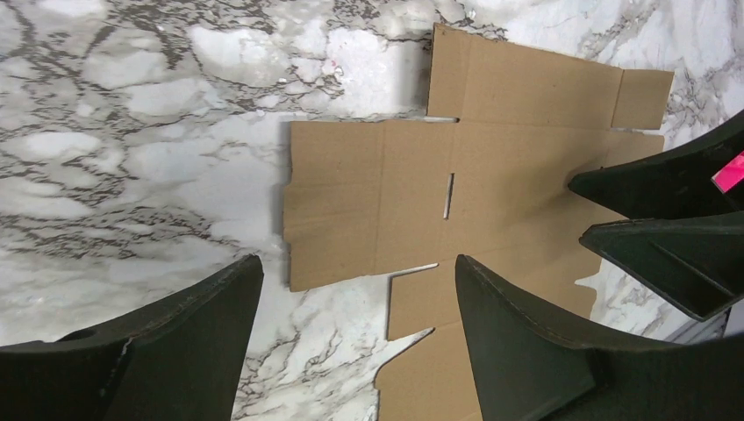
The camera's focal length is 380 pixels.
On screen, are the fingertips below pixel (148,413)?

no

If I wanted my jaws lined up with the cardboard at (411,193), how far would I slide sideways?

right by 1.2 inches

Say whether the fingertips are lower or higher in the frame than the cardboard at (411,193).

lower

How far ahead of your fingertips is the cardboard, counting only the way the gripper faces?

roughly 2.9 inches

